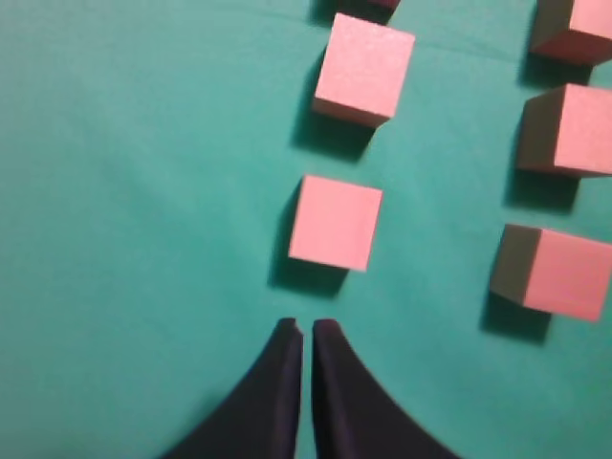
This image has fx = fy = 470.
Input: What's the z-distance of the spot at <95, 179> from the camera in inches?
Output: 7.6 inches.
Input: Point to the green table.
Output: <125, 191>
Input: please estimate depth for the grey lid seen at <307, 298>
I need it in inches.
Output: No grey lid in this image.
